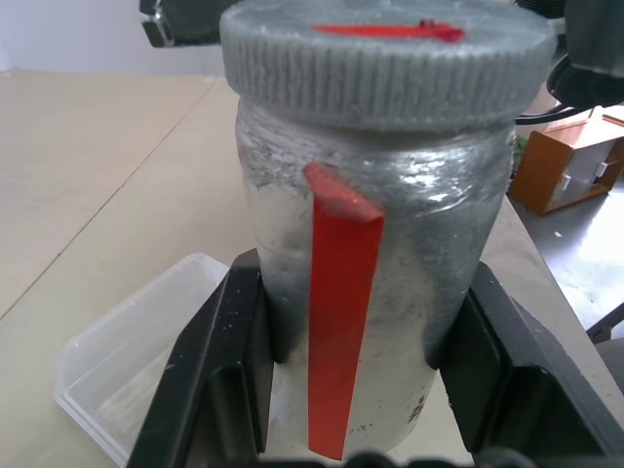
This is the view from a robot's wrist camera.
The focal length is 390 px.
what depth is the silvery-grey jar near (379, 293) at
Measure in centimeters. 6.1
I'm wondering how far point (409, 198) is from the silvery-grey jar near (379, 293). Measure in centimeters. 1.6
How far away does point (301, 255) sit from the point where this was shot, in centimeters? 6.1
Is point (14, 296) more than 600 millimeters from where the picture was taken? No
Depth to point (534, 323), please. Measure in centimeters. 6.6
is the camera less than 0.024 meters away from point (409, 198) No
